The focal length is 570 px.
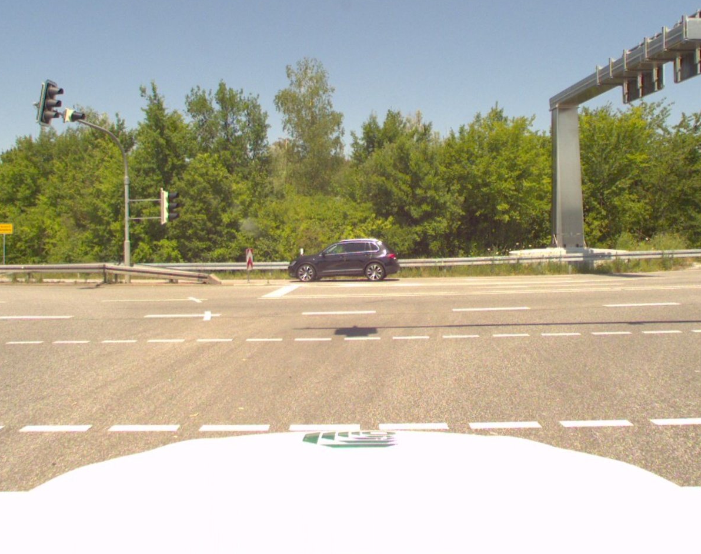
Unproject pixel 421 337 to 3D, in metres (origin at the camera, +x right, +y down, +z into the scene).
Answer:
(0.98, 0.80, 7.99)

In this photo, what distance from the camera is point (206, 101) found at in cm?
3326

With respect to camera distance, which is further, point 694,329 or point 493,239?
point 493,239

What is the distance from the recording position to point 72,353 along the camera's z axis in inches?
295

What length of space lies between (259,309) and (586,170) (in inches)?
1046

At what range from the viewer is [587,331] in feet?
26.9

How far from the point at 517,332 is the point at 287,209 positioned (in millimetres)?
22437

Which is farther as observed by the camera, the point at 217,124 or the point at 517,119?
the point at 217,124

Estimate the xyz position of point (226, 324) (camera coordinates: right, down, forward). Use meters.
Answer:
(-2.12, 0.77, 9.83)

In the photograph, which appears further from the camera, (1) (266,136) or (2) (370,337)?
(1) (266,136)

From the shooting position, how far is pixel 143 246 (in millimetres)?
29600

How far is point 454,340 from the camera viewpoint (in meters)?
7.73

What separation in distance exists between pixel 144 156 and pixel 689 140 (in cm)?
3001

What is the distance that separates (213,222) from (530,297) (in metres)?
20.3

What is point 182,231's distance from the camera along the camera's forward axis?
29984 mm

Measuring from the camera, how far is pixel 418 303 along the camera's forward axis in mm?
12590

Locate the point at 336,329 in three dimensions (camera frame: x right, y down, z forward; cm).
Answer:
(-22, 77, 894)

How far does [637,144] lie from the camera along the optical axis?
33275 millimetres

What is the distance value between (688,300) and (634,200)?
77.0 ft

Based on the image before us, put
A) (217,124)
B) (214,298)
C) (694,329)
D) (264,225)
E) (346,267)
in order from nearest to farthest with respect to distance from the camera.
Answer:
1. (694,329)
2. (214,298)
3. (346,267)
4. (264,225)
5. (217,124)

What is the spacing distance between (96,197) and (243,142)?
9.28m

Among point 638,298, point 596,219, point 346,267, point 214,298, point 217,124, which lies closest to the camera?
point 638,298

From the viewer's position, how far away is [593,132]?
1228 inches
